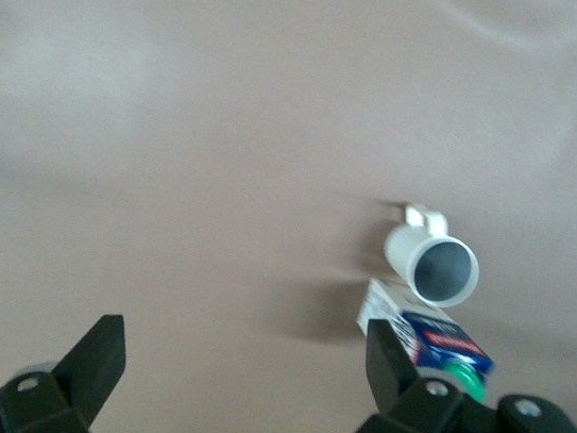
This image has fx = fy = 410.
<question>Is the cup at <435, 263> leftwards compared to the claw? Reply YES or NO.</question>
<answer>NO</answer>
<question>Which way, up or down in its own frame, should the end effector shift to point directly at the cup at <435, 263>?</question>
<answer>Move the gripper down.</answer>
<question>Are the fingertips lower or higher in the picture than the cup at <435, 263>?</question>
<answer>In the picture, the fingertips appear lower than the cup at <435, 263>.</answer>
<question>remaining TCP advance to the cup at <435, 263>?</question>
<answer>Close to 375 millimetres.</answer>
